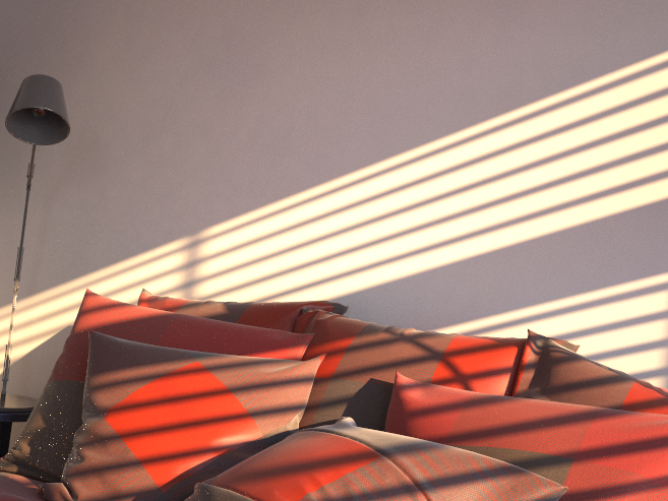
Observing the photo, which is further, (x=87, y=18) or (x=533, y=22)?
(x=87, y=18)

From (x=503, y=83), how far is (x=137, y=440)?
54.0 inches

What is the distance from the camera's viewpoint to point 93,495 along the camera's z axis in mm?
1923

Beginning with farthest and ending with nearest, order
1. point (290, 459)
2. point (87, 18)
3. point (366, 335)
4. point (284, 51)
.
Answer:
1. point (87, 18)
2. point (284, 51)
3. point (366, 335)
4. point (290, 459)

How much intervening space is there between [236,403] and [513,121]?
1084 millimetres

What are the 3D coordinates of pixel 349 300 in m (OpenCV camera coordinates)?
(0.04, 0.15, 2.74)

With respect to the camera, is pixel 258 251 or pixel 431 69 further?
pixel 258 251

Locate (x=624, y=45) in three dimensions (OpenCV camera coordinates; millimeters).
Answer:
(733, -520, 2352)

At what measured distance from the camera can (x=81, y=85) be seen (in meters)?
3.50

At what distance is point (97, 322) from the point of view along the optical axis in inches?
98.6

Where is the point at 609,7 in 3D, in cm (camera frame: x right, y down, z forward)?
(70, -62, 238)

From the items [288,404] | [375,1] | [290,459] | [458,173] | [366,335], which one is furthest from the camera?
[375,1]

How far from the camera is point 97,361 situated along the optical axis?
87.5 inches

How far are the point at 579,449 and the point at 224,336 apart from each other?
1024 millimetres

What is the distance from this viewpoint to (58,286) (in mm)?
3487

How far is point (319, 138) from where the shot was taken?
2.85 m

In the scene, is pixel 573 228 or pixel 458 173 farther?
pixel 458 173

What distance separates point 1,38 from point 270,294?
1877mm

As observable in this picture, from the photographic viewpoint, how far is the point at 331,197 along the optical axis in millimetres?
2806

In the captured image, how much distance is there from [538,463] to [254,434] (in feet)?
2.17

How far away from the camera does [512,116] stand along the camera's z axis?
250 cm

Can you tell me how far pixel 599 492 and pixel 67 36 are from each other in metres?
2.80

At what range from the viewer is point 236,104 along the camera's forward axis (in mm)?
3051
